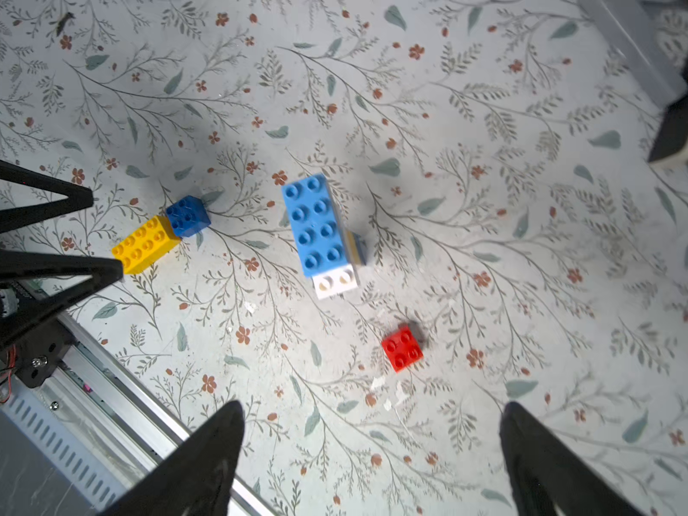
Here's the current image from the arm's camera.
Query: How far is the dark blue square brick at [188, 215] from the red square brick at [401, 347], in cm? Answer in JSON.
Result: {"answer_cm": 26.3}
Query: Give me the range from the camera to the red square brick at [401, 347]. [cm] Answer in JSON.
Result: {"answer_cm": 28.6}
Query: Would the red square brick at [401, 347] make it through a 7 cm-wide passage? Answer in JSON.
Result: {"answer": true}
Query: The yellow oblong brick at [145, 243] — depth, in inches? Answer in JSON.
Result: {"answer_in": 12.4}
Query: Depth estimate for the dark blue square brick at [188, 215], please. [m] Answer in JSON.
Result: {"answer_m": 0.314}
